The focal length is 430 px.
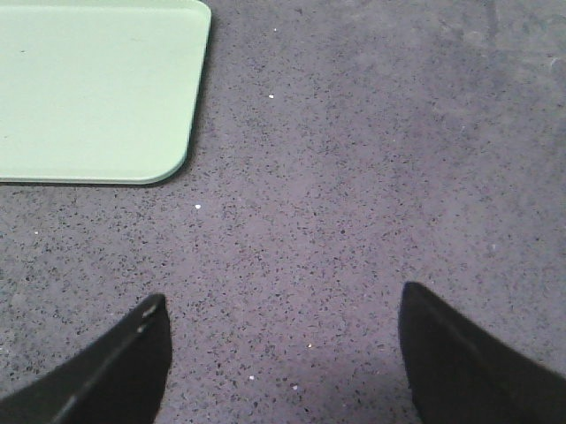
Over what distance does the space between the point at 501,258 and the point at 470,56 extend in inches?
9.65

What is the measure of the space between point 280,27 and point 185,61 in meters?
0.12

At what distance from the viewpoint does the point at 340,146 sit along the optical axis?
1.284ft

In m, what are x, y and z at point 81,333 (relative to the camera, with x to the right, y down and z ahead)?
(-0.131, 0.087, 0.290)

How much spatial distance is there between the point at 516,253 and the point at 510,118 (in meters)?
0.15

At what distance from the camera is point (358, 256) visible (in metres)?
0.33

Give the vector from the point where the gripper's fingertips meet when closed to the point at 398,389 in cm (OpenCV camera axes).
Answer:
(7.0, 8.5, 15.5)

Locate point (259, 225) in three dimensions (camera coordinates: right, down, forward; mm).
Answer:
(-16, 19, 341)

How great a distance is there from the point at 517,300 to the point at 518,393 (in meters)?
0.28

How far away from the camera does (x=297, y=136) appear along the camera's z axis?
15.64 inches

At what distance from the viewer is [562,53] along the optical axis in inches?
18.59

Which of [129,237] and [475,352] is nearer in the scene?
[475,352]

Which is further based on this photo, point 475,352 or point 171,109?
point 171,109

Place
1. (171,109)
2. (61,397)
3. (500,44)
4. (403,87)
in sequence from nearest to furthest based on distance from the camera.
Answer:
(61,397)
(171,109)
(403,87)
(500,44)

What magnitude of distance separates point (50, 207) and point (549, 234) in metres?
0.39

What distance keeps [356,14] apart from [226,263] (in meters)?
0.35

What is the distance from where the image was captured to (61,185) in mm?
361

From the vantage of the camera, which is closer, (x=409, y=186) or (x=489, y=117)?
(x=409, y=186)

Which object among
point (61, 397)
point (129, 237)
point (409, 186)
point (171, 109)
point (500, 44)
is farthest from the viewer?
point (500, 44)

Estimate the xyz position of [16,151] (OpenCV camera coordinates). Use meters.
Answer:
(-0.229, -0.044, 0.381)

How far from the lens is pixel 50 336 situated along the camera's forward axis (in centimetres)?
28.9

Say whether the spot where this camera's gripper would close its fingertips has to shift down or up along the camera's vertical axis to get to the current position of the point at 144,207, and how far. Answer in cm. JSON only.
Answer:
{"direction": "up", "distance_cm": 2.8}

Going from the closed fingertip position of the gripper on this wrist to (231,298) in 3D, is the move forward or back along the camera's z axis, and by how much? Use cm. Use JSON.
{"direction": "forward", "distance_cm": 18.9}

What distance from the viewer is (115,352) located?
8.4 cm

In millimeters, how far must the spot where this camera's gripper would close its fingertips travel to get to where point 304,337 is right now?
183

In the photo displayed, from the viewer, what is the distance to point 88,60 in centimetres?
45.4

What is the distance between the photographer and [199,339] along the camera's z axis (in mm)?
288
